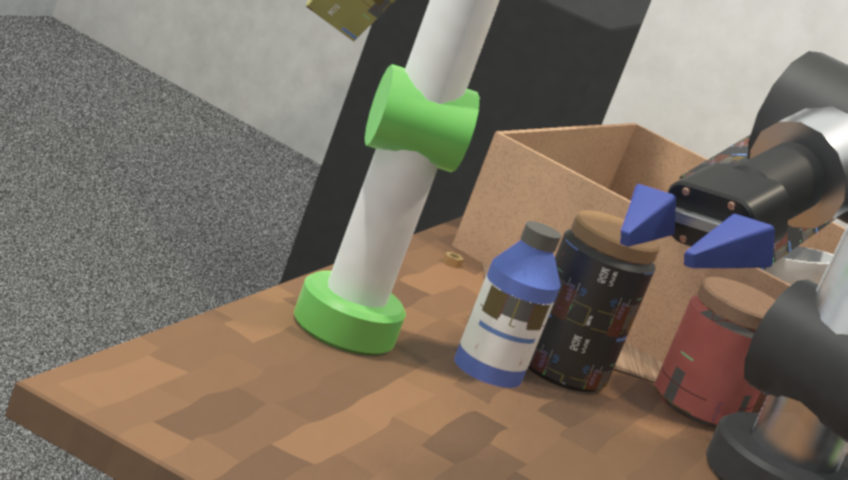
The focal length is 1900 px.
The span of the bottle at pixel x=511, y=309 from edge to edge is 6 centimetres.
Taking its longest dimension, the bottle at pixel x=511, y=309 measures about 13 centimetres.
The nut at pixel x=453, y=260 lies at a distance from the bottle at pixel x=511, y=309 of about 26 centimetres.
